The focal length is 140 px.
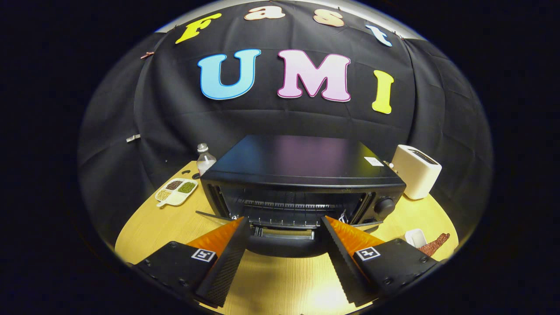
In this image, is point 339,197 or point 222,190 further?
point 339,197

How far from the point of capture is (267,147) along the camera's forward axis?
0.947 feet

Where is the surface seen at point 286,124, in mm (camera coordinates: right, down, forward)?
(10, -211, 665)

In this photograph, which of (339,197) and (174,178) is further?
(174,178)

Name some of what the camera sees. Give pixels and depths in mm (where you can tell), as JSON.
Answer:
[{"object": "small white cup", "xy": [415, 237]}, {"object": "divided dish", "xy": [176, 193], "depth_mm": 366}, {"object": "oven", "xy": [302, 174], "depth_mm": 193}, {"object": "dark reddish strip", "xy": [434, 245]}, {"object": "bare table", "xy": [280, 284]}, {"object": "white toaster", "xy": [418, 170]}]

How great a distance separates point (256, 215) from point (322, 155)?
20.9cm

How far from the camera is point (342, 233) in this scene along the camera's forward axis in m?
0.103

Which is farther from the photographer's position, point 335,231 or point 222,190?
point 222,190

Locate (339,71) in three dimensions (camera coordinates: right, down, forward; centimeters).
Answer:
(27.5, -52.4, 53.6)

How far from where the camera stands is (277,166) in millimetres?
214

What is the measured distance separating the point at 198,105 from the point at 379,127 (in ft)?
3.243

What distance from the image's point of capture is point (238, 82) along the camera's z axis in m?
0.544

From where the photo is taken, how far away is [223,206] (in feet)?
0.707

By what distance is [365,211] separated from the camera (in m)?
0.197

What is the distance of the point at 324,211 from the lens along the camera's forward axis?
313mm

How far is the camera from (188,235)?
0.808 feet

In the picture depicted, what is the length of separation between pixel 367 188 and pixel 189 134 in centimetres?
77.3

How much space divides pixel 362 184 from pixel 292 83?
24.22 inches
